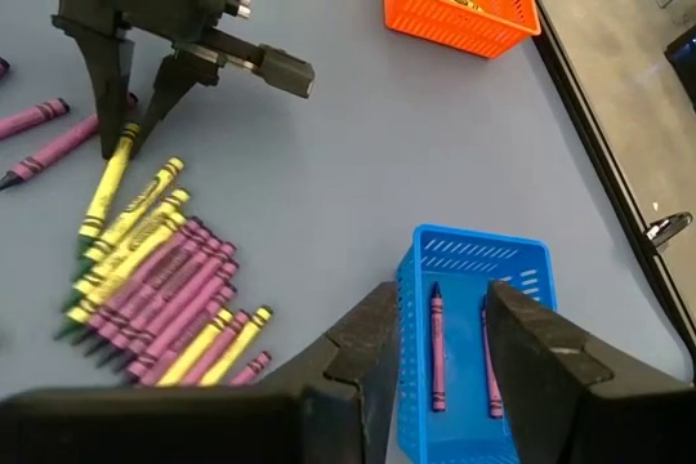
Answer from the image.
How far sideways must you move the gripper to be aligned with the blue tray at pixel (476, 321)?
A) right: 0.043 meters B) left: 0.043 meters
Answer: A
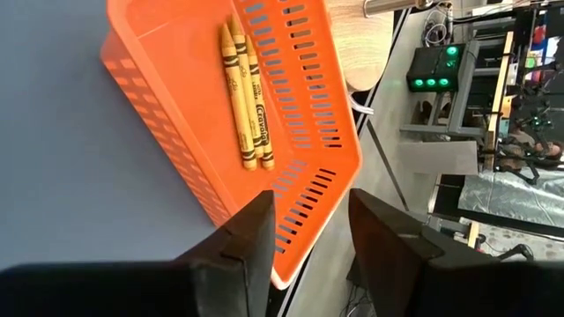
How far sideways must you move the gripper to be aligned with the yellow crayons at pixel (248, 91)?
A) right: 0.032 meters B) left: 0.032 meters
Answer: B
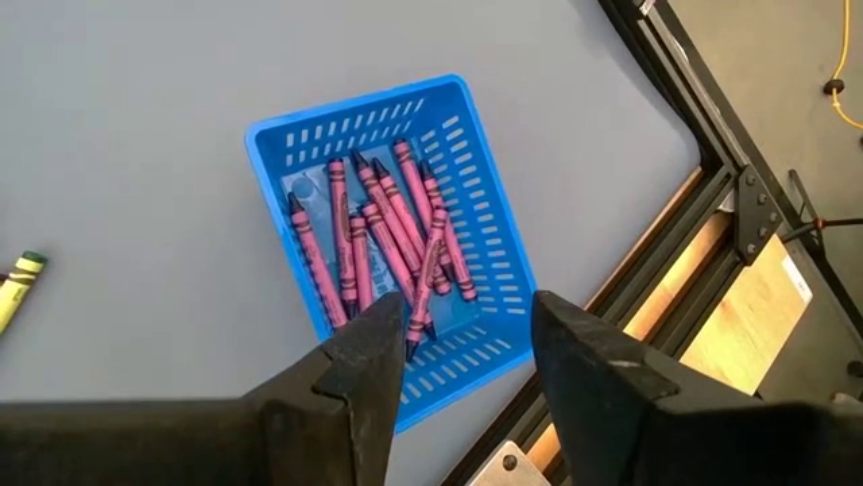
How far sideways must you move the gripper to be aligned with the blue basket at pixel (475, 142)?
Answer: Right: 0.013 meters.
